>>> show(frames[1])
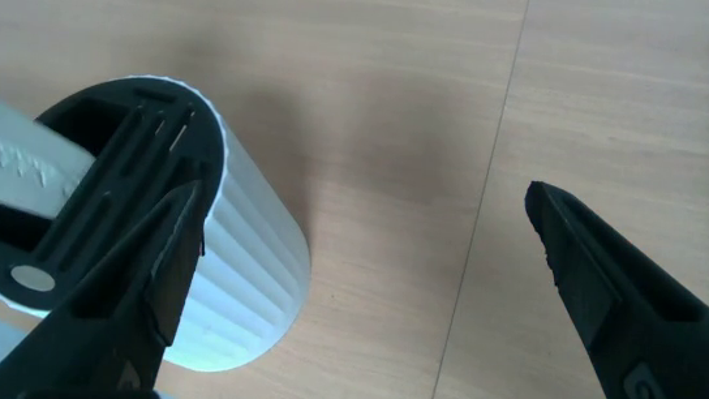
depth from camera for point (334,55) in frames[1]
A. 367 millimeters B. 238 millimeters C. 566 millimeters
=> C
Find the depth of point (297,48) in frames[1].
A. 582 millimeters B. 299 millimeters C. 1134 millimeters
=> A
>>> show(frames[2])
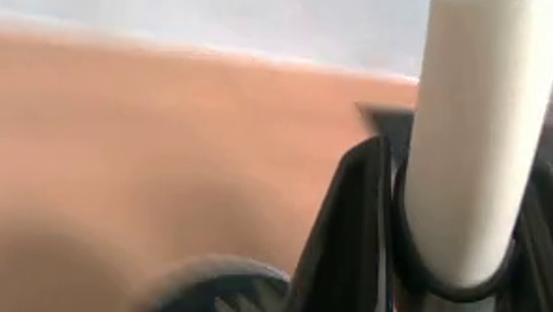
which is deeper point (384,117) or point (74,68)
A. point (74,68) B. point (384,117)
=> B
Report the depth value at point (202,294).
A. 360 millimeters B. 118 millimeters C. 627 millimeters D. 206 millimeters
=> A
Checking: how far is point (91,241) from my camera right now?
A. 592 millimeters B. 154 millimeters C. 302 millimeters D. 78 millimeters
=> A
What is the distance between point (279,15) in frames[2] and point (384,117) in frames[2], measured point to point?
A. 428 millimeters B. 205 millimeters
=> B
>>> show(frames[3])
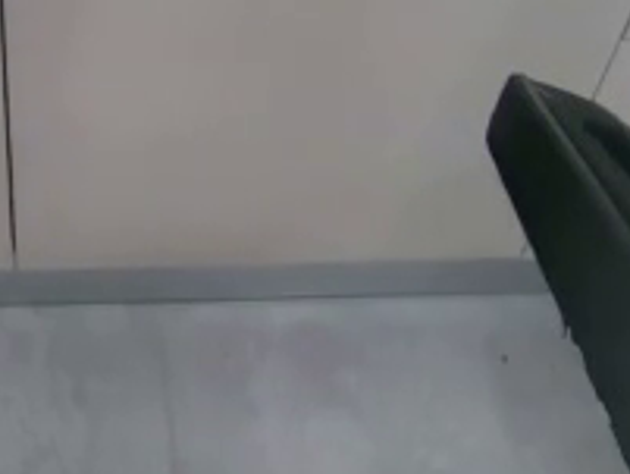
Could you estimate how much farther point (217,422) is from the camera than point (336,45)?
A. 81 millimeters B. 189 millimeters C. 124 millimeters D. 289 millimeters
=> B
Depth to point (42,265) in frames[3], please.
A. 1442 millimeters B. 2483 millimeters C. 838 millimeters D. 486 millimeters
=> C
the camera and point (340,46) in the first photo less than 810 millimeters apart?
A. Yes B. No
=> A
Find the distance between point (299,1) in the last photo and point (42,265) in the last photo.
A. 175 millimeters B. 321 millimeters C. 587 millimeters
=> B
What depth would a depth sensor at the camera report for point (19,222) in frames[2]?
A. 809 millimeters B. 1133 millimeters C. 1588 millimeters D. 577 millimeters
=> D
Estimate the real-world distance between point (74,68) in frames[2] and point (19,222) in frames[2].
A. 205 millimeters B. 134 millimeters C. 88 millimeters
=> A
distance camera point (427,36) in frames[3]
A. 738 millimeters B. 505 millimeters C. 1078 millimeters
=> A
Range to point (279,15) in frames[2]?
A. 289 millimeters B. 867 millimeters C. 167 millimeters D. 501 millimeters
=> B
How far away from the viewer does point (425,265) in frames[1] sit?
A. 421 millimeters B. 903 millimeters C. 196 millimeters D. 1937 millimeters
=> A
